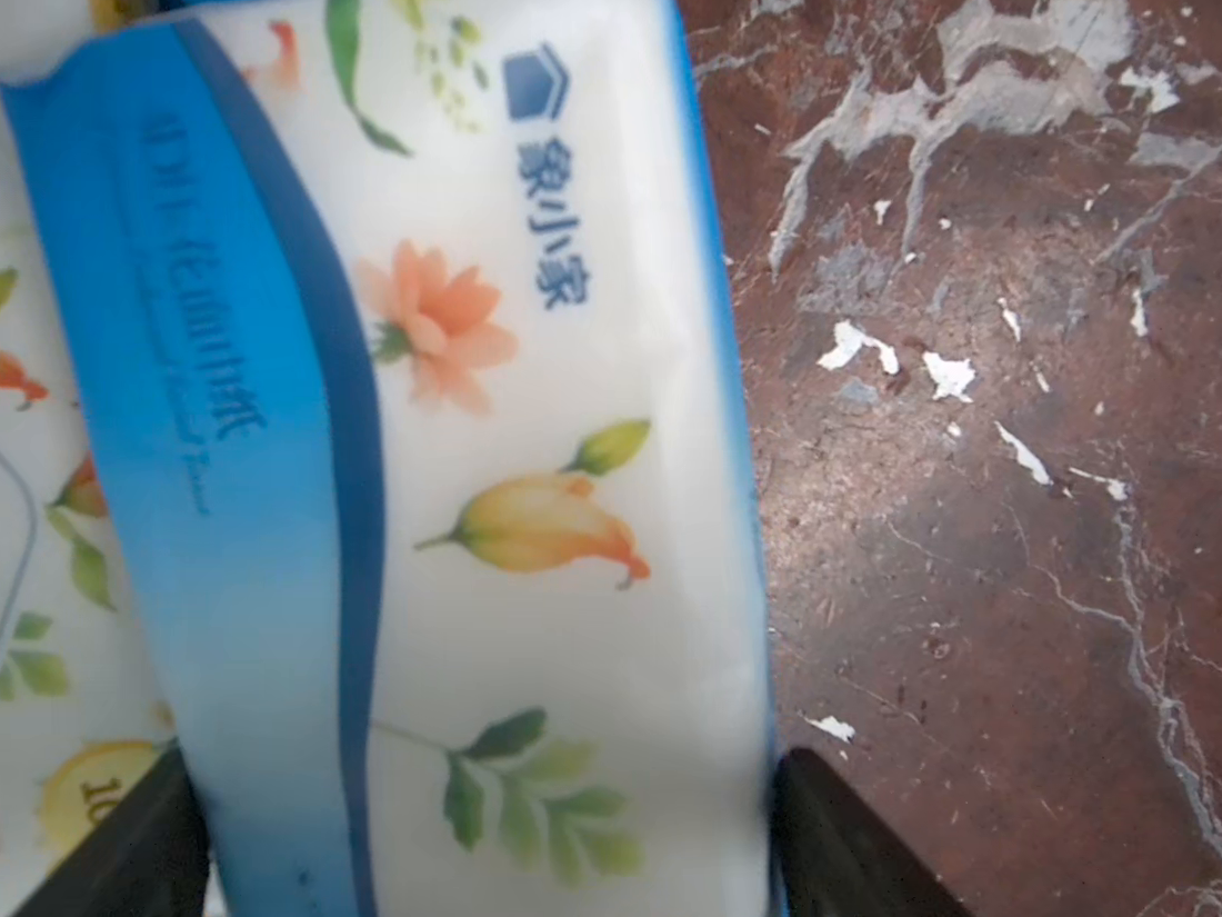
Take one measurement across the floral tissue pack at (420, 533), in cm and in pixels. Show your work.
Real size: about 6.7 cm
Edge pixels: (135, 588), (750, 470)
Size in the image = sqrt((750 - 135)^2 + (588 - 470)^2) = 626 px
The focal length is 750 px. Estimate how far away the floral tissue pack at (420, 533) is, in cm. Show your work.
Depth = focal length * real size / size in the image = 750 * 6.7 / 626 = 8.0 cm
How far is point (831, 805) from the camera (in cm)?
8.1
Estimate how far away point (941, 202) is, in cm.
15.7
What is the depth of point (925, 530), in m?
0.171
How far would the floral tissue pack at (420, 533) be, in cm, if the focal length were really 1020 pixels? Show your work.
Depth = focal length * real size / size in the image = 1020 * 6.7 / 626 = 10.9 cm
